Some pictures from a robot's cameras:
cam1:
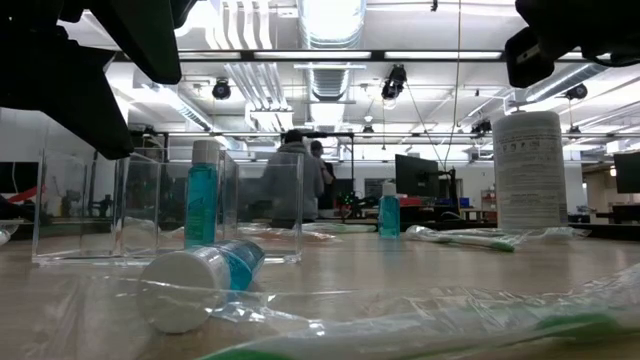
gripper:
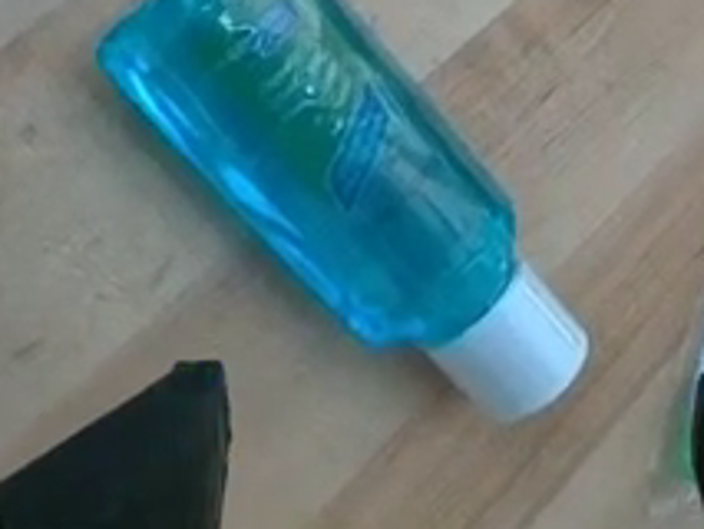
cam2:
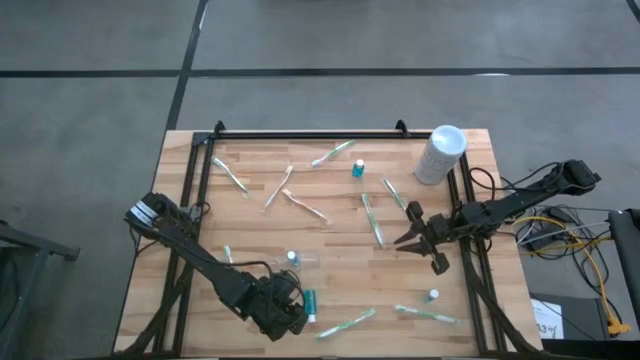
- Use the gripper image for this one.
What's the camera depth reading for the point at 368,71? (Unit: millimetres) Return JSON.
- {"value_mm": 161}
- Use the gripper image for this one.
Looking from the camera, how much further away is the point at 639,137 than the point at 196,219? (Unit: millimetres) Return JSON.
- {"value_mm": 36}
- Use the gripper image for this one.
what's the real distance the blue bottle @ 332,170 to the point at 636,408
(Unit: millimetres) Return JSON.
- {"value_mm": 87}
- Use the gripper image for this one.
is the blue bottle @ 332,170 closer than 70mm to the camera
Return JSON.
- {"value": false}
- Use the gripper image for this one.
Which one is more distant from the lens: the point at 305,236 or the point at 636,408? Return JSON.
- {"value": "point at 636,408"}
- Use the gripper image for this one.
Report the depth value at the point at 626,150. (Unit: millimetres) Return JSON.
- {"value_mm": 206}
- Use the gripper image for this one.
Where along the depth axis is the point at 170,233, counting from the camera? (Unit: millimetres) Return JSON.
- {"value_mm": 170}
